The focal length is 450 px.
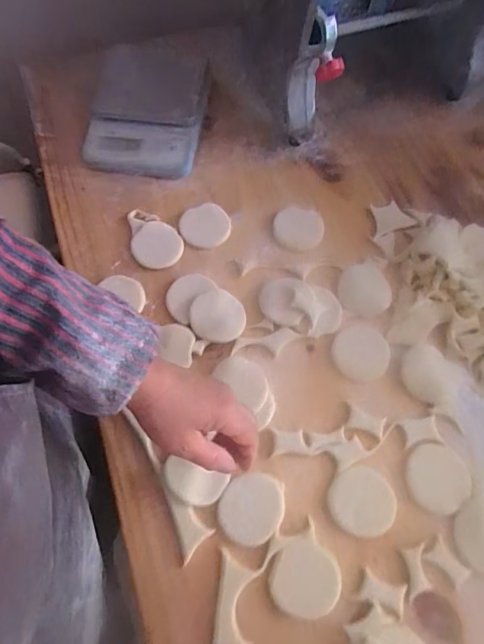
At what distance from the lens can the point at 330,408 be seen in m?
0.523

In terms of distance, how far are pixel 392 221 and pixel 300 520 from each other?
41.1 cm

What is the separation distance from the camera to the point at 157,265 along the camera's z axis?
0.592m

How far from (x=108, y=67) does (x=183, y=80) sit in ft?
0.413

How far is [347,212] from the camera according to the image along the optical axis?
64.4 centimetres

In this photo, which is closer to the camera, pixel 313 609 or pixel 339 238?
pixel 313 609

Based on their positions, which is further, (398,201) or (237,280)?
(398,201)

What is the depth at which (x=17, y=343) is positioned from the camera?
34.1 centimetres

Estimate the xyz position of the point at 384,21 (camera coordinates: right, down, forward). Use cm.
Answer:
(20.5, -43.1, 64.3)

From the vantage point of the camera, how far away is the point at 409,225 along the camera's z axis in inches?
24.56

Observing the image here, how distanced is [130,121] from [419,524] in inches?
25.29

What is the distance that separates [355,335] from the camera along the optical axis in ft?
1.816

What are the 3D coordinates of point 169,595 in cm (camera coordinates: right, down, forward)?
(-7.2, 27.3, 44.7)

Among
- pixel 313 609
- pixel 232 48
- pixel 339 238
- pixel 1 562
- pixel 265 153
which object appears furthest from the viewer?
pixel 232 48

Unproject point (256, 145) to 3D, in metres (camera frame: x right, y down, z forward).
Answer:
(0.022, -0.274, 0.695)

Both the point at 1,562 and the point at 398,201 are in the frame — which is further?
the point at 398,201

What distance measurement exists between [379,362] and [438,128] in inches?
16.38

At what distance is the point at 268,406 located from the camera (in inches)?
19.92

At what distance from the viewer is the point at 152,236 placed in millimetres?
603

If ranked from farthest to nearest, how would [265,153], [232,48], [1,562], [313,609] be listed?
[232,48] > [265,153] > [313,609] > [1,562]

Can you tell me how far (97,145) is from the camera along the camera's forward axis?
25.56 inches

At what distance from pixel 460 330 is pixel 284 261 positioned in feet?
0.772

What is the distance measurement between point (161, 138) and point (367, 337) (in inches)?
16.14
